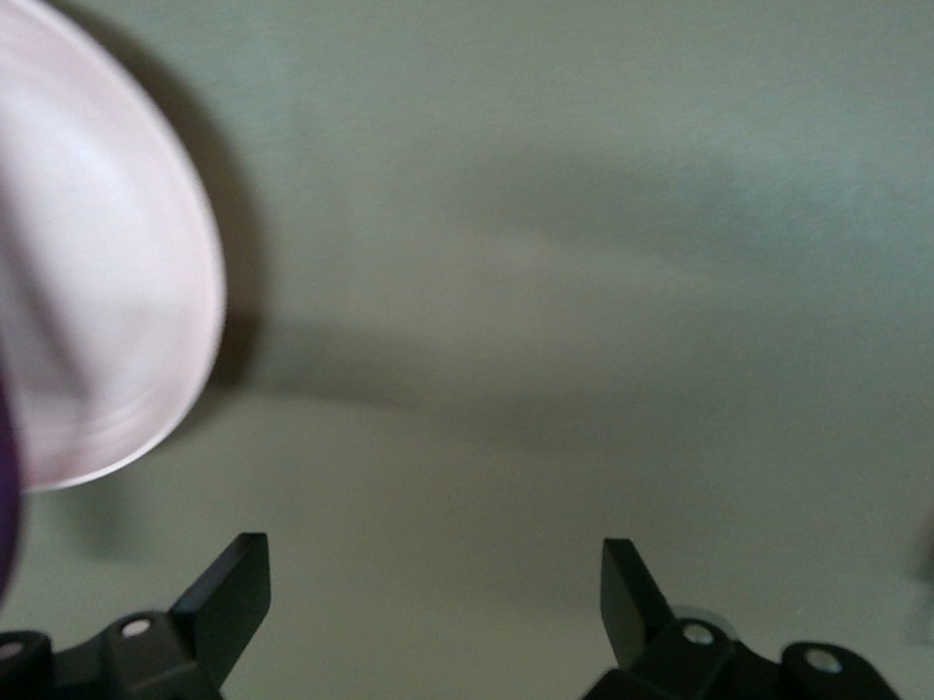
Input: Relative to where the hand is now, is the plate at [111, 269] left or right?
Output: Left
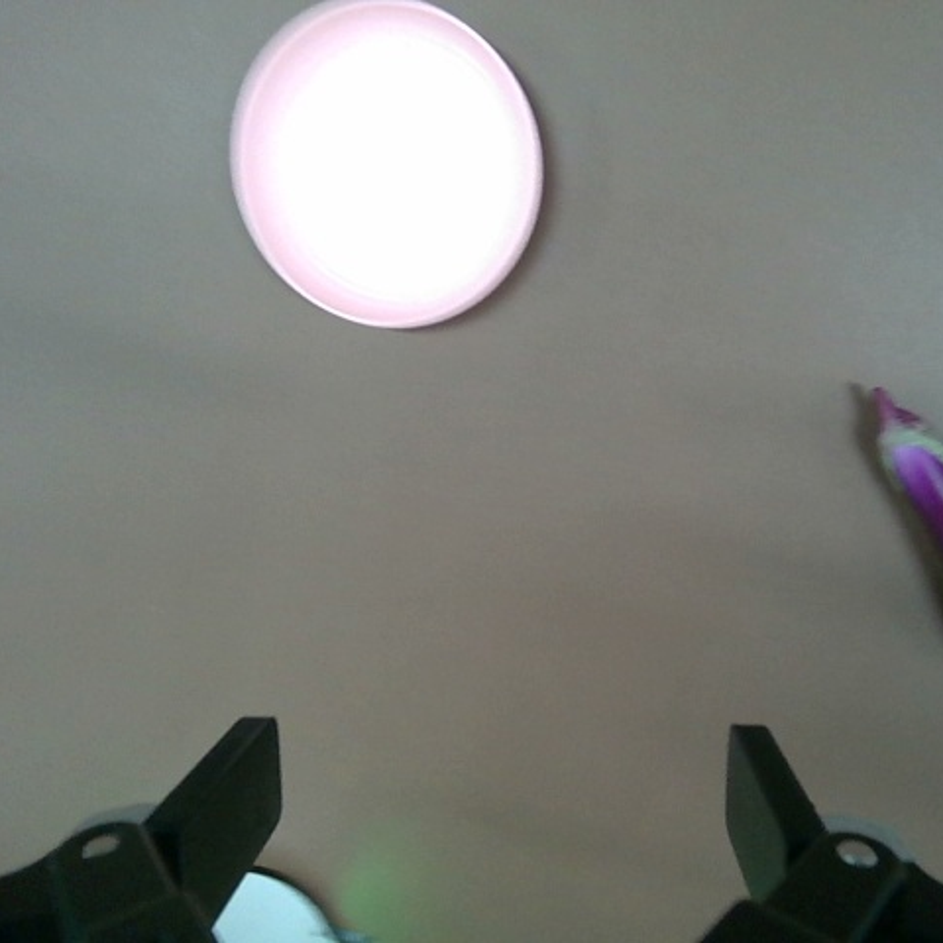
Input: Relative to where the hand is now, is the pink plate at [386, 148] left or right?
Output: Left
